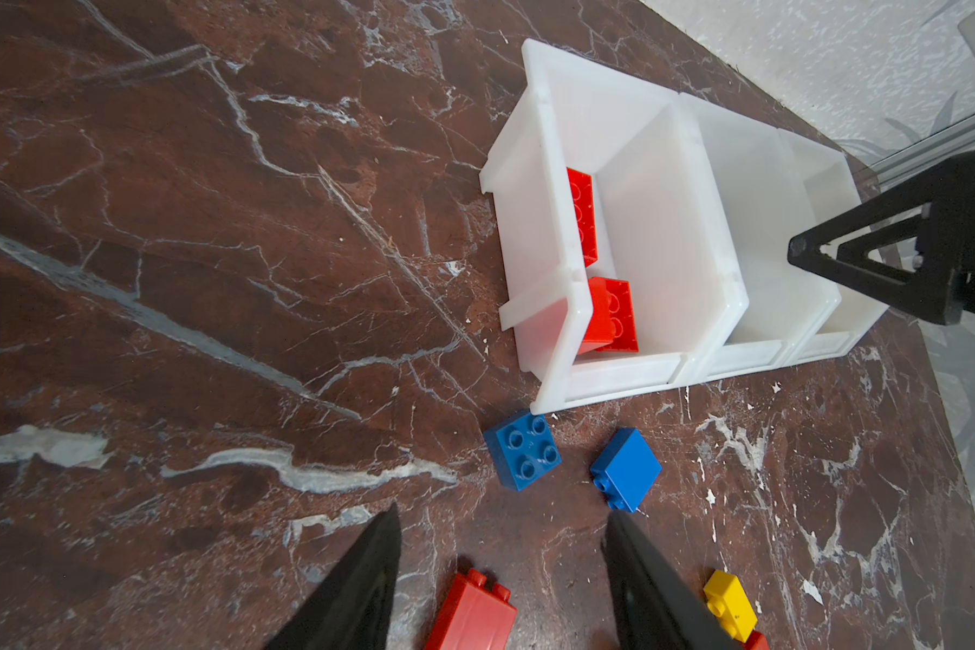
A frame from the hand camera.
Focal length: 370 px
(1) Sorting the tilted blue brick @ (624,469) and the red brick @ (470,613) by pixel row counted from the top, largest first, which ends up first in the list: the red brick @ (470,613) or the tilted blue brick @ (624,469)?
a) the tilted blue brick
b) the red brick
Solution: b
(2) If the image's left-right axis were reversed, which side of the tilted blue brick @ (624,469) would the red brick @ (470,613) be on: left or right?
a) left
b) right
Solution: b
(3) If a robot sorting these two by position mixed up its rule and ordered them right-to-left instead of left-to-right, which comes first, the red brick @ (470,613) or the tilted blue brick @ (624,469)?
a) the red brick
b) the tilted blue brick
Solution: b
